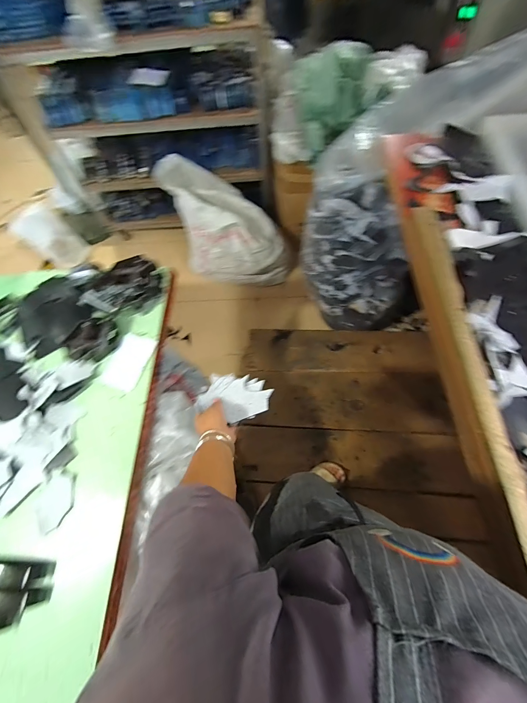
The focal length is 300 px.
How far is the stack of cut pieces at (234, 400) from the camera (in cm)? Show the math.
Endpoints: (195, 400), (269, 400)
Real span ≈ 15.7 cm
Span in pixels = 269 − 195 = 74 px
Depth = focal length × real span ÷ span in pixels = 300 × 15.7 ÷ 74 = 63.6 cm
